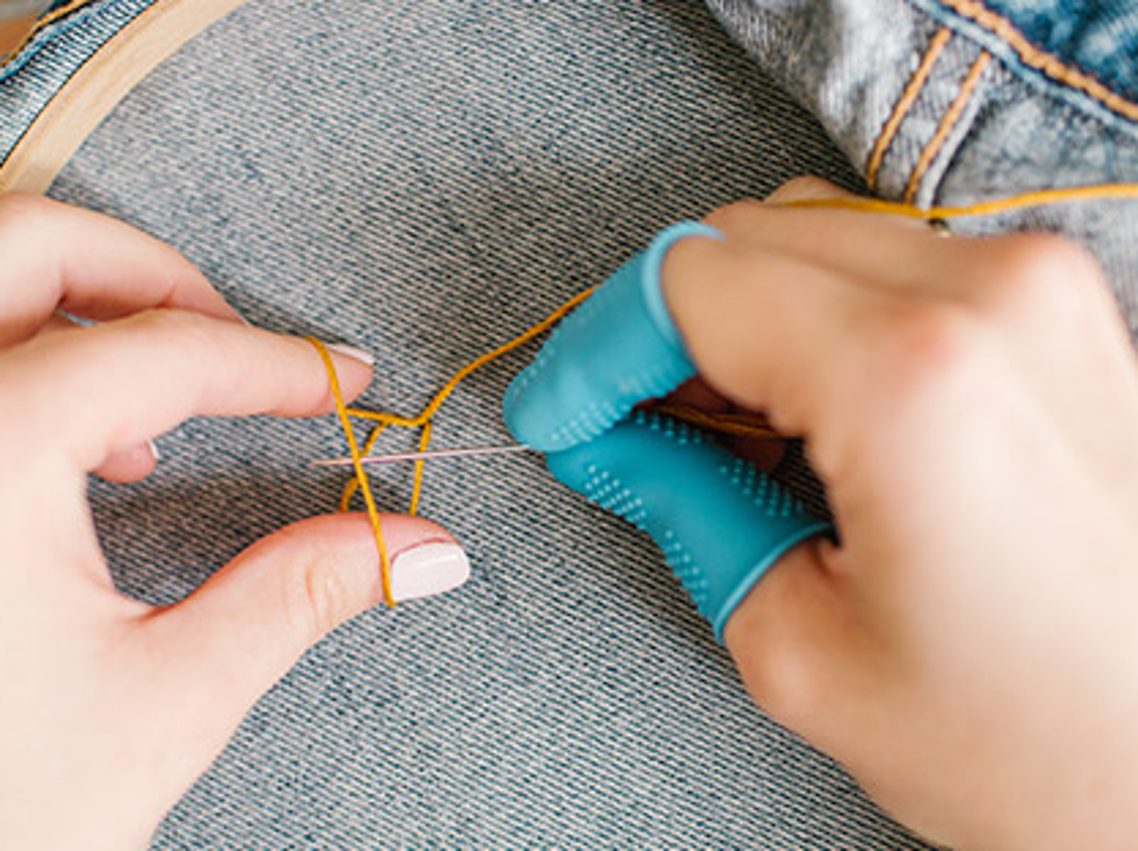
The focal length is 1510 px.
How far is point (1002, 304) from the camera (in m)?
0.178
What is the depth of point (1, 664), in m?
0.184
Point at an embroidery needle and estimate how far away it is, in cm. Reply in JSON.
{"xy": [424, 456], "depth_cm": 22.2}
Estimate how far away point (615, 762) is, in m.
0.224
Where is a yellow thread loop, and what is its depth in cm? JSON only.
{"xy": [358, 467], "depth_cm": 22.4}
